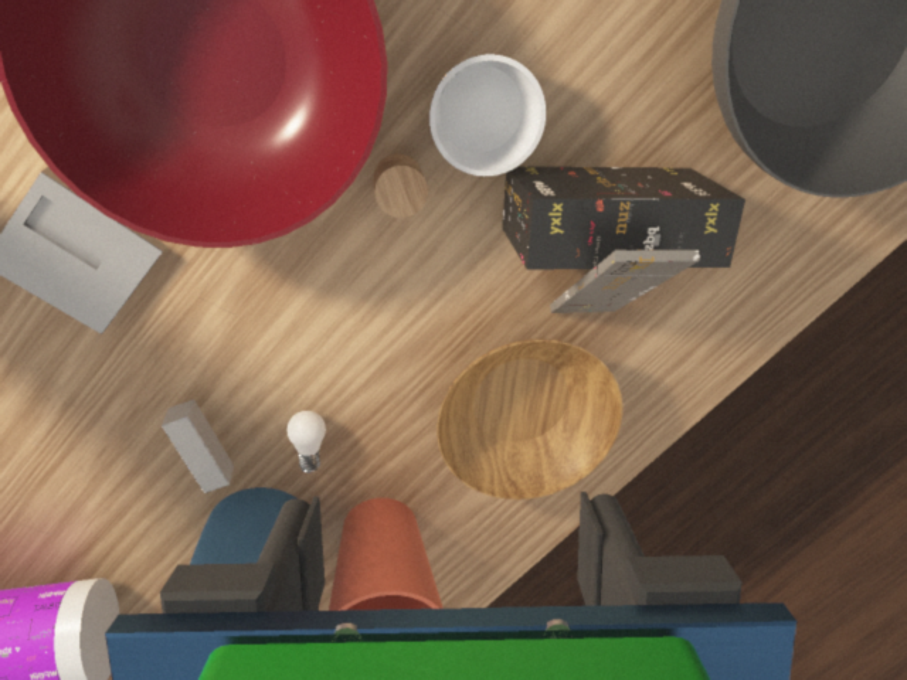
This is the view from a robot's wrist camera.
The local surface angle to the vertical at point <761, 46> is 90°.
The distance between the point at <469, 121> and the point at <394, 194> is 6.0 centimetres.
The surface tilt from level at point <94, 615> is 90°.
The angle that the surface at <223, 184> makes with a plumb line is 43°.
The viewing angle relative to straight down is 28°.
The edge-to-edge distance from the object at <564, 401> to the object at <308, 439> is 7.3 centimetres.
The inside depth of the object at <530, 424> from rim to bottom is 2.8 centimetres.
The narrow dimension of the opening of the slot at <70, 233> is 2.1 centimetres.
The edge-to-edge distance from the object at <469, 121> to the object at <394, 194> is 1.5 centimetres.
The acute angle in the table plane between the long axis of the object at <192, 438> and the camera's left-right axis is 72°.
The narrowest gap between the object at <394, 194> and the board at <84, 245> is 12.3 centimetres.
